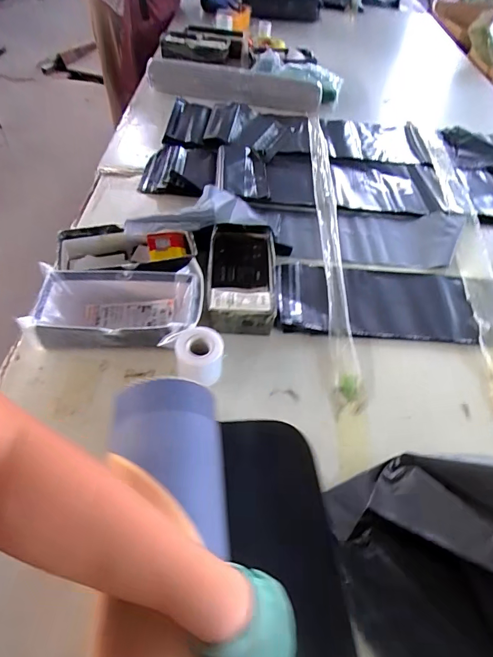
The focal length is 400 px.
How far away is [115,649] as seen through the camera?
29.1 cm

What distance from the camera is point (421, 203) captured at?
0.972 metres

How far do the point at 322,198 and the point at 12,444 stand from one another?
77.2cm

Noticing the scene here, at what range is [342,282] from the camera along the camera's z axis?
29.24 inches

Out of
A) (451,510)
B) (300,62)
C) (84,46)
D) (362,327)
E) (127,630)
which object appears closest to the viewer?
(127,630)

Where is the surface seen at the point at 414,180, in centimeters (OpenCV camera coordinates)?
(42.3, -37.4, 100.8)

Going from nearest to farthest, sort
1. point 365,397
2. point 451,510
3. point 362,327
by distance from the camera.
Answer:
point 451,510 → point 365,397 → point 362,327

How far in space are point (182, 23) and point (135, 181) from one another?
1.703ft

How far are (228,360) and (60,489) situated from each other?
342mm

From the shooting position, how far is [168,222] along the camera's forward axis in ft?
2.183

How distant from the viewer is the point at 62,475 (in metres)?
0.293

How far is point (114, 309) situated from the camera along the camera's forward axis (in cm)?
64.5

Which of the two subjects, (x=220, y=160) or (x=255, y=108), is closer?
(x=220, y=160)

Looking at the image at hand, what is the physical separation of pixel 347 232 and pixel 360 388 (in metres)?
0.390

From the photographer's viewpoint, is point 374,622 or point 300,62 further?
point 300,62

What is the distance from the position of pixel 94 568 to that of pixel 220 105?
3.233ft

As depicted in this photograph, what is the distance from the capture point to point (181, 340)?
55.5 cm

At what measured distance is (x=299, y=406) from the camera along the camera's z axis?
0.580 metres

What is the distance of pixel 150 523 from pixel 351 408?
0.361 metres

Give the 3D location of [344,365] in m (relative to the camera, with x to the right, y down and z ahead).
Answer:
(0.153, 0.057, 0.628)

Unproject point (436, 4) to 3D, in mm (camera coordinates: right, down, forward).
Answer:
(905, -1545, 1906)

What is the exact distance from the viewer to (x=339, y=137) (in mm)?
1044

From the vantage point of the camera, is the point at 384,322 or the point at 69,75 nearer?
the point at 384,322
